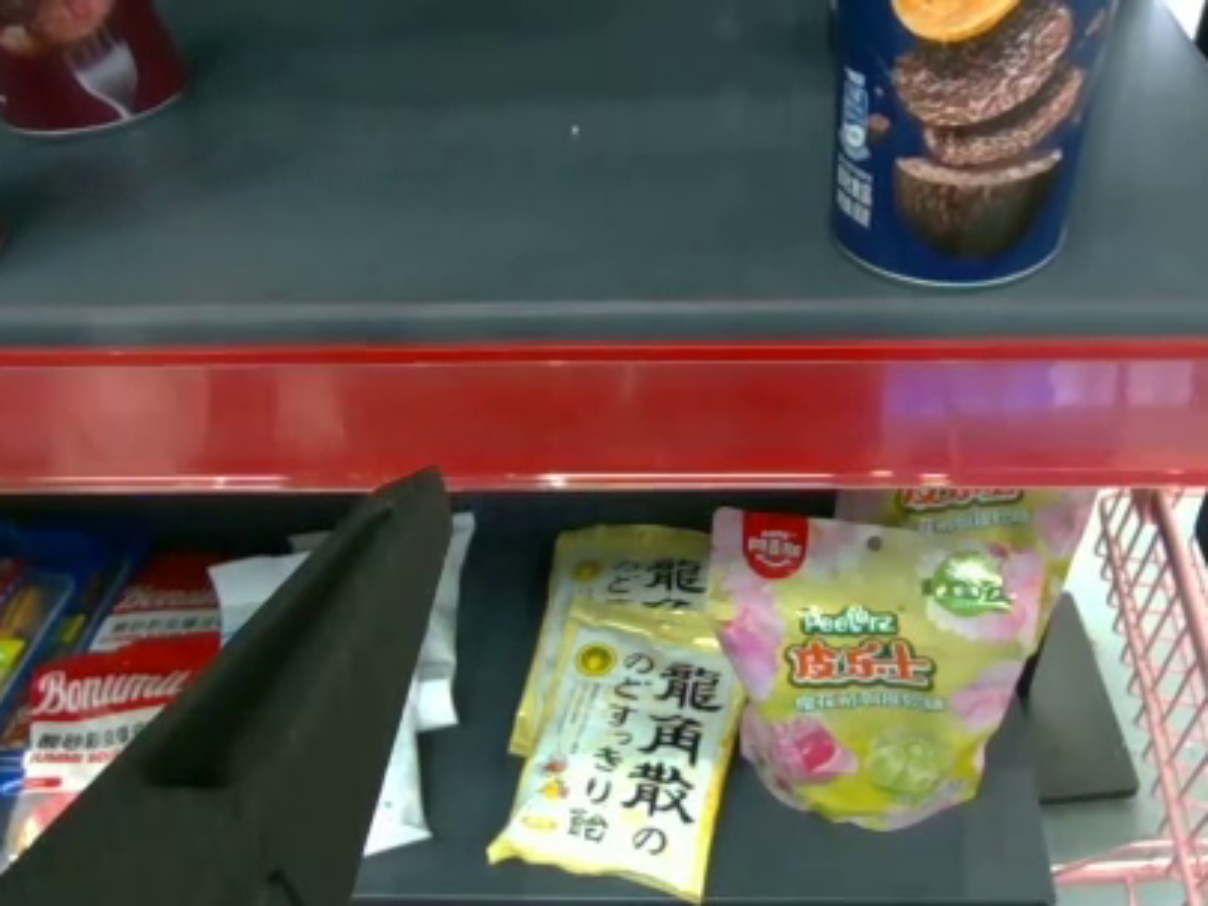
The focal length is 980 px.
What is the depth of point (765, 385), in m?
0.256
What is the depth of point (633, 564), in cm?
71.6
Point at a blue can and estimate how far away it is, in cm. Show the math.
Location: (958, 135)
Endpoints: (838, 137), (1079, 144)
Size in pixels = √((1079 − 838)² + (144 − 137)²) = 241 px
Physical size ≈ 5.8 cm
Depth = focal length × physical size / size in pixels = 980 × 5.8 / 241 = 23.6 cm
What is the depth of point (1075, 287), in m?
0.254
